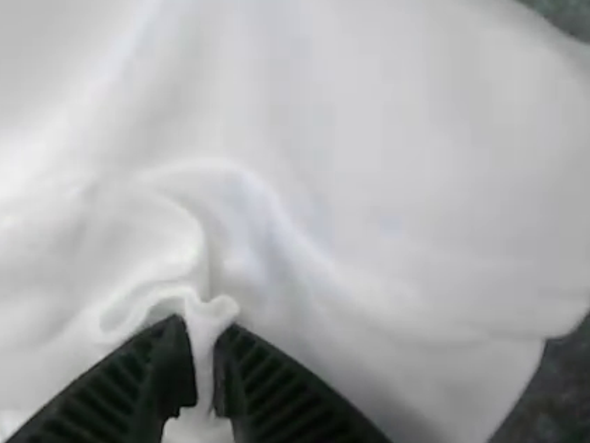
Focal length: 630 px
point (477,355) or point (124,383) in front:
Point (124,383).
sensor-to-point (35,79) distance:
11.0cm.
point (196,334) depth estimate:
11.8cm.
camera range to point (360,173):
11.7cm.
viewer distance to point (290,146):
11.6cm.
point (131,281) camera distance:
11.6cm.
